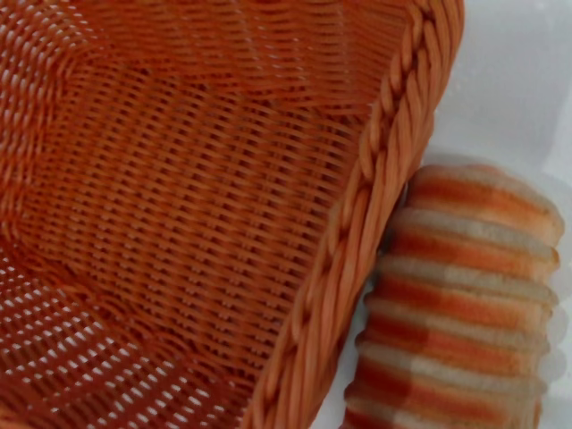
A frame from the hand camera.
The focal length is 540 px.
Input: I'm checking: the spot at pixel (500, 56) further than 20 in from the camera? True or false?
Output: false
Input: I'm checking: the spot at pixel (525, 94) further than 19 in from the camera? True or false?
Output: false
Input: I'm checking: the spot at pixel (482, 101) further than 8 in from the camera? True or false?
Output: true
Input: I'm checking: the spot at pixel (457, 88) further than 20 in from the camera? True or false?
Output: false
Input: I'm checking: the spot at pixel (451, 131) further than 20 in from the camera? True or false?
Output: false
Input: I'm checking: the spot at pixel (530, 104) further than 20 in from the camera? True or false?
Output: false
